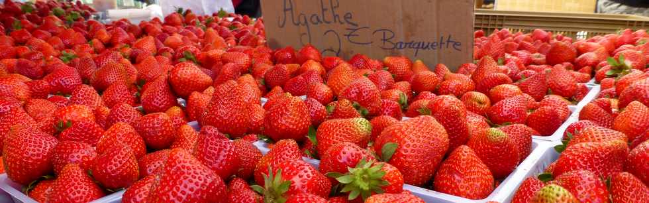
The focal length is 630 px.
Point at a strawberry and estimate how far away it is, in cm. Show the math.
Pixel: (292, 179)
Edges: (253, 186), (328, 180)
Apparent size = √((328 - 253)² + (186 - 180)²) = 75 px
Physical size ≈ 3.8 cm
Depth = focal length × physical size / apparent size = 630 × 3.8 / 75 = 31.9 cm
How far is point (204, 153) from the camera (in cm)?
34.0
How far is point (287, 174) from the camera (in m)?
0.32
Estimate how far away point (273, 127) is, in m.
0.41
